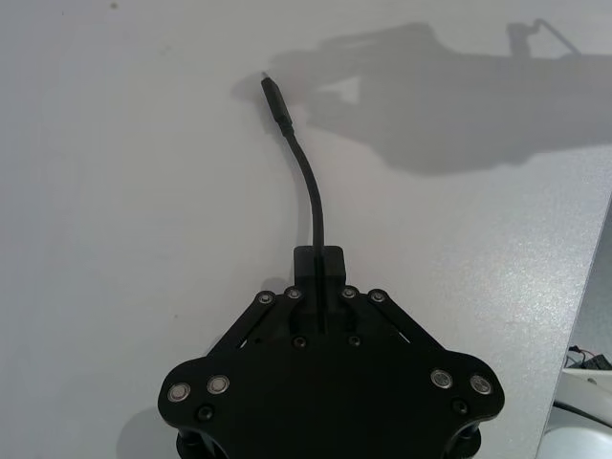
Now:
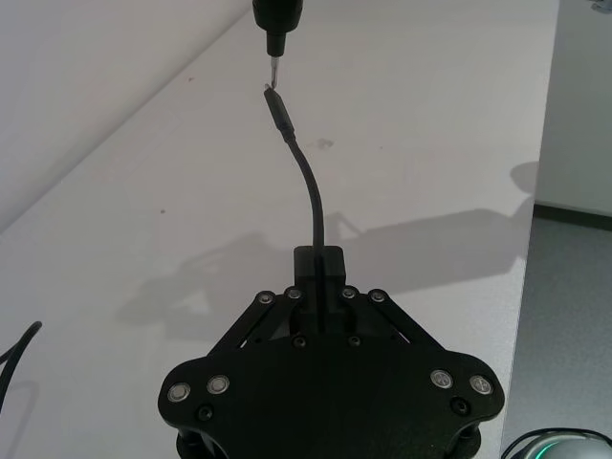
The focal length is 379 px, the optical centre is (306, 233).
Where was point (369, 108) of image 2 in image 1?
out of view
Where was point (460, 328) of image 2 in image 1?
[525, 214]
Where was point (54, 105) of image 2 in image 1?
out of view
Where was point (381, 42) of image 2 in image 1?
out of view
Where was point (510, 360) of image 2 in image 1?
[588, 263]
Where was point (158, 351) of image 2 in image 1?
[98, 196]
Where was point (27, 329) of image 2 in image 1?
out of view
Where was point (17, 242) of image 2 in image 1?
out of view
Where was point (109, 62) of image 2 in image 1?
out of view
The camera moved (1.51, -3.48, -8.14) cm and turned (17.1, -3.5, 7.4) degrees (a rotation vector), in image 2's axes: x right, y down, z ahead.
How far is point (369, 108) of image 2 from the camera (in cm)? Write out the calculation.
Same point in image 1: out of view, so can't triangulate
Estimated depth ≈ 43.4 cm
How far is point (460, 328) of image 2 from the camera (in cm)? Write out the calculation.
Same point in image 1: (525, 214)
Lens distortion: small
Without the rotation = (525, 214) rotated by (-17.1, 3.5, -7.4) degrees = (565, 298)
Shift in x = 565 - 460 = 105 px
Pixels from centre = 565 - 306 = 259 px
Depth = (focal length · move right - pixels from centre · move ahead) / shift = (379 · 1.51 - 259 · (-8.14)) / 105 = (572.29 - (-2108.26)) / 105 = 2680.55 / 105 = 25.5 cm
